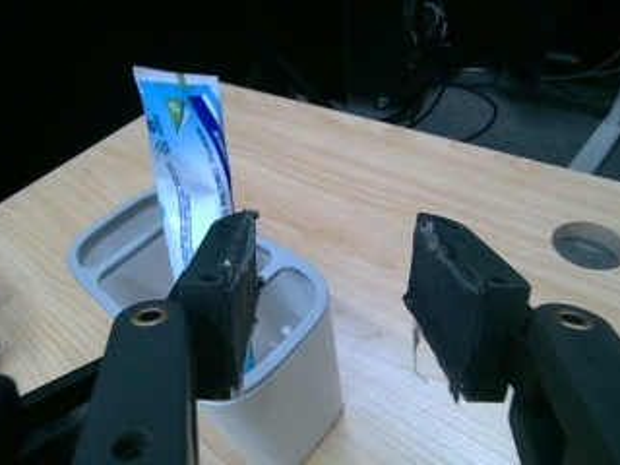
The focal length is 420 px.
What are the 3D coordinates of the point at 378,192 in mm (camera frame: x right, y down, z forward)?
(65, -37, 399)

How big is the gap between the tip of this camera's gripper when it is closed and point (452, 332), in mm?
38

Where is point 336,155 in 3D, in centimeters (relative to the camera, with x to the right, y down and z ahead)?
(2.8, -8.2, 45.1)

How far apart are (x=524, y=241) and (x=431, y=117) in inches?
56.59

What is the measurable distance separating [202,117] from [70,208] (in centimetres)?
32.6

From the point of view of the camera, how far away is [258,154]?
0.47 metres

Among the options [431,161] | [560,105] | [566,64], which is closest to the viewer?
[431,161]

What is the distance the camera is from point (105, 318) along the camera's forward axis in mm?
339

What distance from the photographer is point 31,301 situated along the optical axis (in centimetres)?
36.5

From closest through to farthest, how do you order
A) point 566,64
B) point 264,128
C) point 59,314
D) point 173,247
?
point 173,247 < point 59,314 < point 264,128 < point 566,64

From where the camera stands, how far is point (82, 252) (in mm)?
231

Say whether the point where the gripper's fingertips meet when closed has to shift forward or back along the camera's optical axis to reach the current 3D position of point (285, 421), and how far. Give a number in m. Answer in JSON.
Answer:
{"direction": "forward", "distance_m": 0.085}

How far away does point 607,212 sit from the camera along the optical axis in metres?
0.34

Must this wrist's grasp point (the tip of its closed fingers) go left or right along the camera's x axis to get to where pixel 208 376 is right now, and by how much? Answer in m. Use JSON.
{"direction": "left", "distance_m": 0.025}

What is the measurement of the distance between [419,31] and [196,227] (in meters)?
1.70

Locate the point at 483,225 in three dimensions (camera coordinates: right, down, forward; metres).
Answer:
(0.143, -0.006, 0.351)

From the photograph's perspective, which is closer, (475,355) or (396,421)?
(475,355)

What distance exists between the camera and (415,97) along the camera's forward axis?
169.7 cm

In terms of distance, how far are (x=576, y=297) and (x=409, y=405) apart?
0.464ft

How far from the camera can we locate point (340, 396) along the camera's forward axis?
0.24m

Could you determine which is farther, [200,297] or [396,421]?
[396,421]

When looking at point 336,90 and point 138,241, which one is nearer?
point 138,241

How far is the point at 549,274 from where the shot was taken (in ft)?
1.01

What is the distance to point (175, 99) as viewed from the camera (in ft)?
0.63

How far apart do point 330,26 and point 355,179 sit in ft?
3.48

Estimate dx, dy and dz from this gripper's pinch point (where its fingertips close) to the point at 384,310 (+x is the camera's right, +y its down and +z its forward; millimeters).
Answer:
(48, 48, 193)

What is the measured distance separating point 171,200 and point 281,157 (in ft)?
0.87
